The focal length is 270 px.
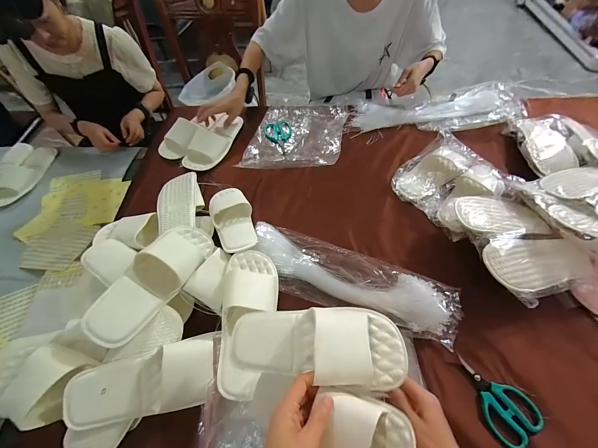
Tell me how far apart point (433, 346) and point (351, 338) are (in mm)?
259

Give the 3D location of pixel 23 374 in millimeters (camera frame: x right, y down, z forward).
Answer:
(-446, 244, 432)

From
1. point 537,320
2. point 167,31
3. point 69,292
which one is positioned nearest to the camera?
point 537,320

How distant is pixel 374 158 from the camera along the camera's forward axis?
0.778m

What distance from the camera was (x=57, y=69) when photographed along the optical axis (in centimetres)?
91.9

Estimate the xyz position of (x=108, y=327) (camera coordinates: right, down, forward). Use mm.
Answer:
(-323, 177, 453)

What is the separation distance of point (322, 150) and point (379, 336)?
0.525 meters

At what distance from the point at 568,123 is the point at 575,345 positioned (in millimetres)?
595

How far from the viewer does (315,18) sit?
0.868 metres

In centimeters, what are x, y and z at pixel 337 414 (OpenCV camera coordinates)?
(4.4, 22.0, 30.9)

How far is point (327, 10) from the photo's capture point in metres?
0.851

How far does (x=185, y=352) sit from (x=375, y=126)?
30.67 inches

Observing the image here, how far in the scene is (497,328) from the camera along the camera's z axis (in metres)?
0.528

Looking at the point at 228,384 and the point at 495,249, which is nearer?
the point at 228,384

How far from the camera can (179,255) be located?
541mm

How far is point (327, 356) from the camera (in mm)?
330

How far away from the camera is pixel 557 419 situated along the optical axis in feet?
1.460

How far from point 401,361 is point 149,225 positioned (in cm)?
60.9

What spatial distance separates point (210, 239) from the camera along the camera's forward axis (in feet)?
2.051

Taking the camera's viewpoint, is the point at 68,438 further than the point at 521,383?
No

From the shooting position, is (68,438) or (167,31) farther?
(167,31)

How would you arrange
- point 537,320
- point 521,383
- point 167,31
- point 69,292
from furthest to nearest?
point 167,31
point 69,292
point 537,320
point 521,383

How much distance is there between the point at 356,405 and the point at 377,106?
0.835 metres
